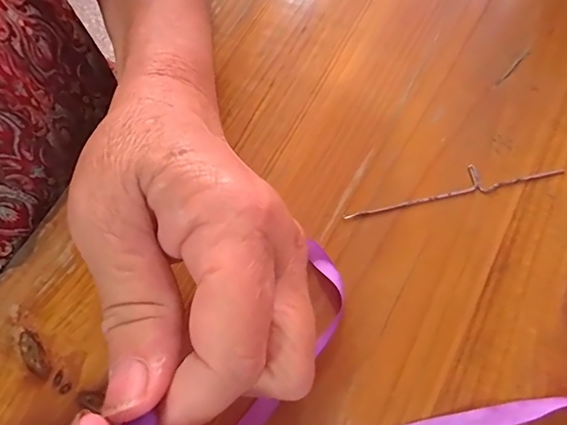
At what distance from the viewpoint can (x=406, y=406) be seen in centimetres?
19.7

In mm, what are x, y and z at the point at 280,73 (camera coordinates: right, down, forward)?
(-2, -85, 257)

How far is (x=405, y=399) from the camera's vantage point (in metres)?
0.197

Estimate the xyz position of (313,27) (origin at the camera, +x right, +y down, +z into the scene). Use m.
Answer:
(0.019, -0.115, 0.261)

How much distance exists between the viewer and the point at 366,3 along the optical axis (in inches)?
10.44

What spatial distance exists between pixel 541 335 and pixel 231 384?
0.569 ft

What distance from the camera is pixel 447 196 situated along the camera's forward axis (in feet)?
0.749

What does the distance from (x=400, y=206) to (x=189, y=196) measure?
14.2 cm

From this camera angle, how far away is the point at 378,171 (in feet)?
0.769

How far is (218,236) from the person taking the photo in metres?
0.111

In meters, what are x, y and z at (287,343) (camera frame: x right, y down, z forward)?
(0.001, 0.038, 0.123)

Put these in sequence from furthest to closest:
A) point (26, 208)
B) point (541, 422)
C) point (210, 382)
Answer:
point (26, 208)
point (541, 422)
point (210, 382)

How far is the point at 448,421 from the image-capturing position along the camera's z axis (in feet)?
0.638

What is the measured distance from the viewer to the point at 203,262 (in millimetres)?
111

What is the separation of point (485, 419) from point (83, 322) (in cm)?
19.8

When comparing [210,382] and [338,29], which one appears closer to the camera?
[210,382]

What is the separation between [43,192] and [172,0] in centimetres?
14.1

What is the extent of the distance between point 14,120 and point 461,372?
25.8 cm

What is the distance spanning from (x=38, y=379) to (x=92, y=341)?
3.1 centimetres

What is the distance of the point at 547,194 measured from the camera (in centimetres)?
23.0

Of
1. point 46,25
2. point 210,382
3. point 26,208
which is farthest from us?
point 26,208

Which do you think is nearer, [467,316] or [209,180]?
[209,180]

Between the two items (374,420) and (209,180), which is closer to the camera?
(209,180)
